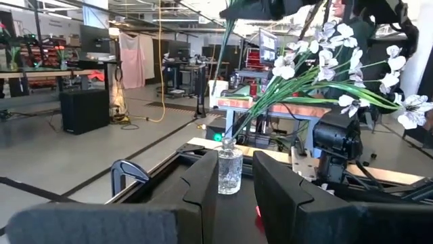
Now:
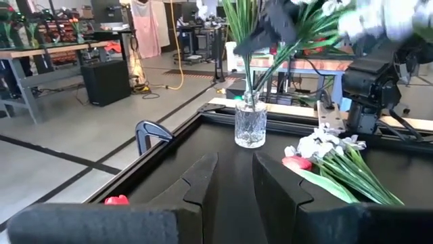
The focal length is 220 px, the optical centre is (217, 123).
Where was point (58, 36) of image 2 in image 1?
[40, 61]
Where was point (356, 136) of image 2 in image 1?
[325, 185]
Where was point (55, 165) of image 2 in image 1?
[12, 197]
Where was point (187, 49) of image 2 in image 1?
[170, 83]
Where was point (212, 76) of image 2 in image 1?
[193, 112]
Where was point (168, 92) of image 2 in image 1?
[148, 124]
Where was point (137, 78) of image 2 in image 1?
[117, 107]
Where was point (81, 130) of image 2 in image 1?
[49, 159]
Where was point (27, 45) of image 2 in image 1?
[4, 66]
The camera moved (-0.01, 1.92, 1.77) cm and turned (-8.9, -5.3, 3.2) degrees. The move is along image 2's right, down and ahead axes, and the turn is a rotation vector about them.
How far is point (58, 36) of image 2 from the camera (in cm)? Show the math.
In image 1: (40, 61)
Lens distortion: small
Corrected for the turn = (40, 61) rotated by (8.9, 5.3, -3.2) degrees = (59, 37)
Disparity in x = 59 − 58 = 1 px, too small to triangulate
Depth ≈ 300.7 cm
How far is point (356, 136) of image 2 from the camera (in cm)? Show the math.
In image 1: (325, 185)
Lens distortion: small
Corrected for the turn = (325, 185) rotated by (8.9, 5.3, -3.2) degrees = (350, 145)
Disparity in y = 145 − 136 = 9 px, too small to triangulate
Depth ≈ 42.4 cm
